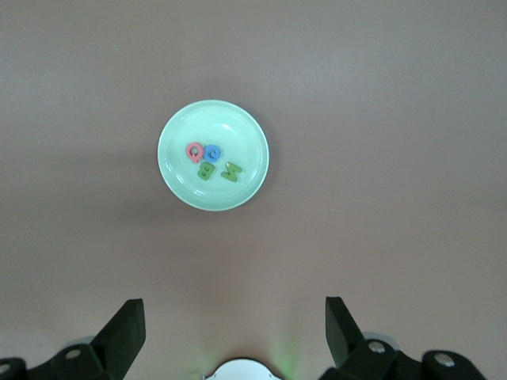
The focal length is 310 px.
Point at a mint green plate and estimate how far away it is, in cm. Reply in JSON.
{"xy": [217, 123], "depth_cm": 54.8}
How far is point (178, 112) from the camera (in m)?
0.52
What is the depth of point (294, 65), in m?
0.53
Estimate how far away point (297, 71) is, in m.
0.53
